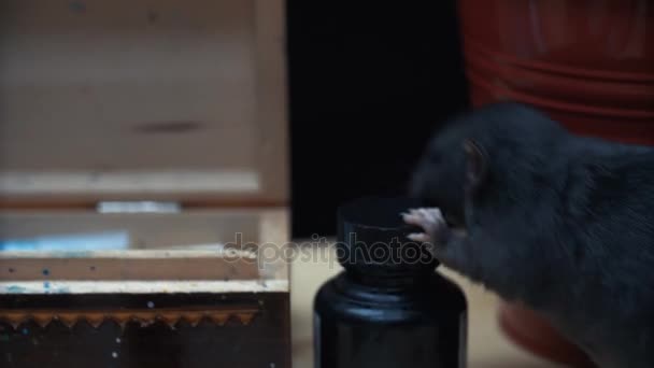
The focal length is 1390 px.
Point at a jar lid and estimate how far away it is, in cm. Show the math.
Position in the image: (380, 236)
Edge pixels: (338, 217), (438, 263)
Size in the image = sqrt((438 - 338)**2 + (263 - 217)**2) = 110 px
Physical size ~ 4.0 cm
Distance = focal length * physical size / size in the image = 1390 * 4.0 / 110 = 50.5 cm
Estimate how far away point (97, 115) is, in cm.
60.7
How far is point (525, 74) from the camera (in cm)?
56.8
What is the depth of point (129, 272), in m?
0.510
